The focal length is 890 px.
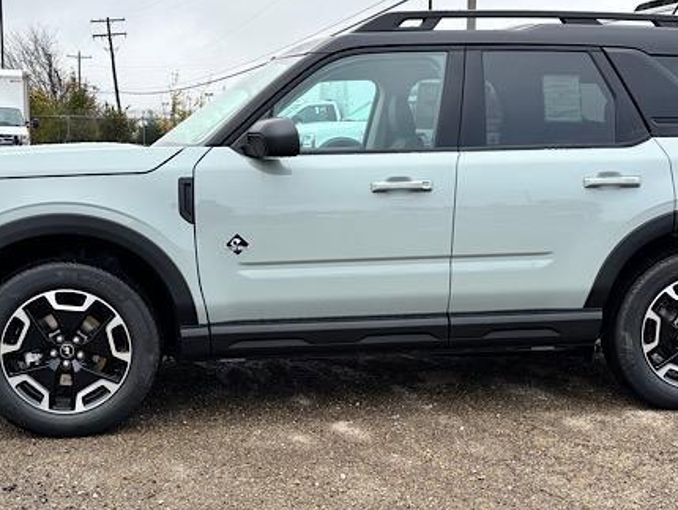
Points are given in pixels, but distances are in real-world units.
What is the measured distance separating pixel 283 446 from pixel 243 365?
1.35 meters

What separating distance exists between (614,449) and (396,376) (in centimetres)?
144

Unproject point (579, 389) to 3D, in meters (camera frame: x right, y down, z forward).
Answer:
(1.33, 0.74, 4.88)

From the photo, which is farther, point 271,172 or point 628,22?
point 628,22

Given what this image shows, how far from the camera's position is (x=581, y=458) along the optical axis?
384 cm

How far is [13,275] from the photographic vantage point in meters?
4.02

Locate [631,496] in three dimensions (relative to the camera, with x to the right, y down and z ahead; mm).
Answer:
(1144, 944, 3445)

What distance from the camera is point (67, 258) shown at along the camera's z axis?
409 cm

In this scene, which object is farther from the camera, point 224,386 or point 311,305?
point 224,386

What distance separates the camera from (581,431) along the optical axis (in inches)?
165

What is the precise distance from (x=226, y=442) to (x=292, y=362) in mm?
1365

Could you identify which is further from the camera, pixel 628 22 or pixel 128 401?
pixel 628 22

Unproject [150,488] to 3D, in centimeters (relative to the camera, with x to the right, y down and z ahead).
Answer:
(-74, 92, 349)

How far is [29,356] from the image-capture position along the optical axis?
3973 millimetres

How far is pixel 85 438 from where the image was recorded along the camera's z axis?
4027mm

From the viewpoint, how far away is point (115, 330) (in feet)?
13.2

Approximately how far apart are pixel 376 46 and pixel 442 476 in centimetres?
202

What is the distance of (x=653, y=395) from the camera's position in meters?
4.44

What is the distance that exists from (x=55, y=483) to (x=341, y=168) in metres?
1.83

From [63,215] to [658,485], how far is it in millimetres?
2744

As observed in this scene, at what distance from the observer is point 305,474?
3636 mm
